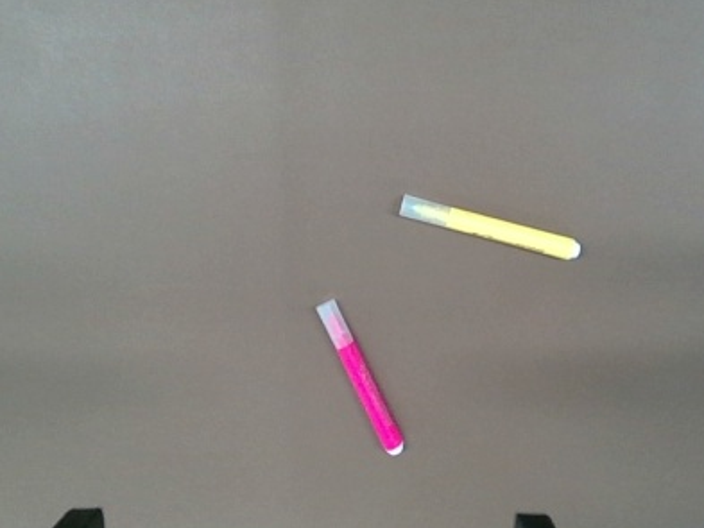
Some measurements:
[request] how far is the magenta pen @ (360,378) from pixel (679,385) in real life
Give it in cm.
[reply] 24.1 cm
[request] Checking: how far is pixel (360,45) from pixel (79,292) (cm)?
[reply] 28.5 cm
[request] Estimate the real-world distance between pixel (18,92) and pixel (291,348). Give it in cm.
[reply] 27.6 cm
